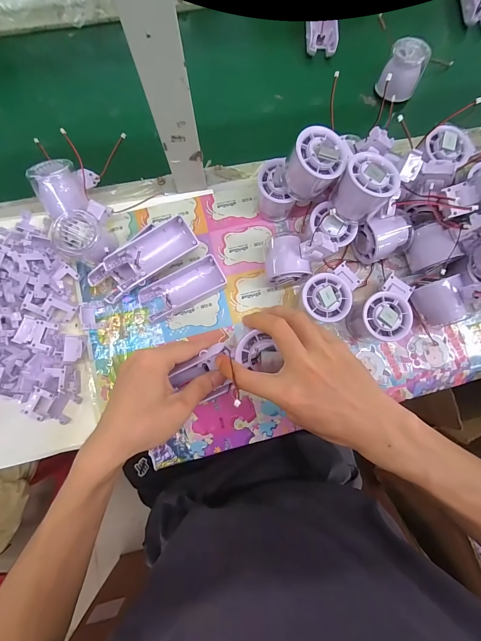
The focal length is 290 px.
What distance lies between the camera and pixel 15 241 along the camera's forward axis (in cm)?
37.6

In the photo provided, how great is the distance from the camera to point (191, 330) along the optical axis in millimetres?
383

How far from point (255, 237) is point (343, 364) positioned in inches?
9.11

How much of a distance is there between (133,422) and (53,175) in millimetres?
321

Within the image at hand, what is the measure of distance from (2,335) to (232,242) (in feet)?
0.998

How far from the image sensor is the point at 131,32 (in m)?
0.214

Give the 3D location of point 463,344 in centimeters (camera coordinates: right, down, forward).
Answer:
(29.7, 3.2, 38.9)

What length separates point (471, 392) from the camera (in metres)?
0.637

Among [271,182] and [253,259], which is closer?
[271,182]

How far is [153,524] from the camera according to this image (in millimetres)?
469

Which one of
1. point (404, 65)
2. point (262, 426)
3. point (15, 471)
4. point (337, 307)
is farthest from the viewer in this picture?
point (15, 471)

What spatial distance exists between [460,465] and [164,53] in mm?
415

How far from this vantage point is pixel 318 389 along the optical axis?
0.763 ft

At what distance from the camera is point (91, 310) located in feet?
1.231

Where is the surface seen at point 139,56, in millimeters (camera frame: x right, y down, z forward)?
(-79, -208, 230)

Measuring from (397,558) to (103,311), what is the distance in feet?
1.379

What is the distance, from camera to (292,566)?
0.281m

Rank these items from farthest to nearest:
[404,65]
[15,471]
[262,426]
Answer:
[15,471] → [404,65] → [262,426]

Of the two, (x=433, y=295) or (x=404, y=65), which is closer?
(x=433, y=295)

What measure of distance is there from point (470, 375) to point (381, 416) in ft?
0.851

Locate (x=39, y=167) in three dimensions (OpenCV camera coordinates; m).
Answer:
(-0.244, -0.186, 0.354)

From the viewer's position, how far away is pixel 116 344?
37.5cm
